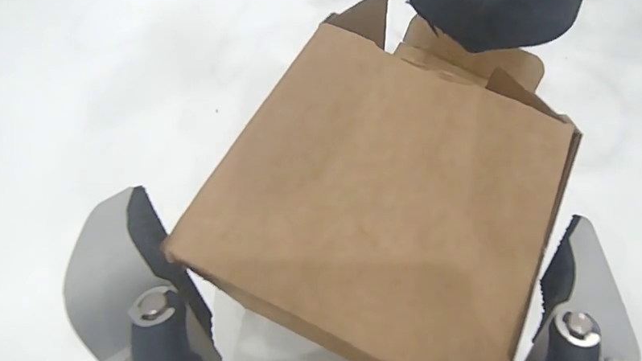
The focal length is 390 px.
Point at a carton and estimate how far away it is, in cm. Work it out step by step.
Pixel: (372, 221)
Endpoints: (256, 111), (532, 289)
Size in pixels = sqrt((532 - 256)^2 + (289 - 111)^2) = 328 px
True size: about 8.1 cm
Distance = focal length * true size / size in pixels = 390 * 8.1 / 328 = 9.6 cm
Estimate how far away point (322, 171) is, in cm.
9.3
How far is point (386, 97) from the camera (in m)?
0.105
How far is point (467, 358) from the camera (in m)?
0.080
